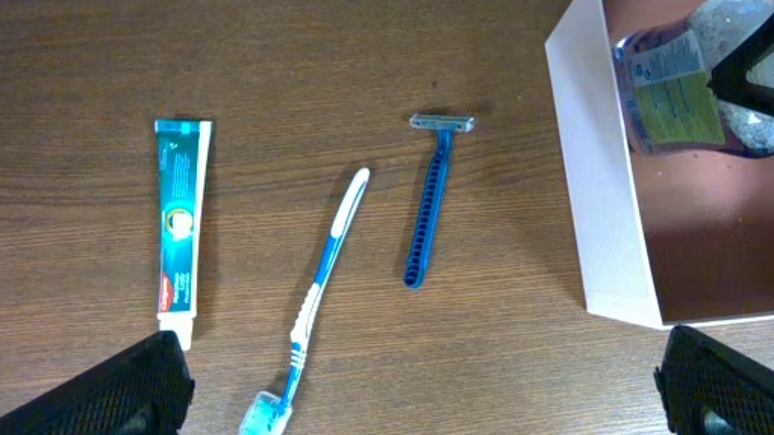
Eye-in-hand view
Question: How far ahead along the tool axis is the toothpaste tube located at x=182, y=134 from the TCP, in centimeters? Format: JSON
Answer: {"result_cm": 22.8}

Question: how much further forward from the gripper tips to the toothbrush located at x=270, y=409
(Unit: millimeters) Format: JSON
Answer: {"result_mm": 130}

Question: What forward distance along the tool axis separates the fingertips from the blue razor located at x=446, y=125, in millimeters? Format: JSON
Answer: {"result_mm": 242}

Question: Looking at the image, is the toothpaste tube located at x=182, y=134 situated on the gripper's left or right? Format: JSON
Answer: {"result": "left"}

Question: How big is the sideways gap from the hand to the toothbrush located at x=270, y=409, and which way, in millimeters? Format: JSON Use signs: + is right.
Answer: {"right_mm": -93}

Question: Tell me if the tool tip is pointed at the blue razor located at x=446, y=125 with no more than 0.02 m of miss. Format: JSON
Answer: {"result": false}

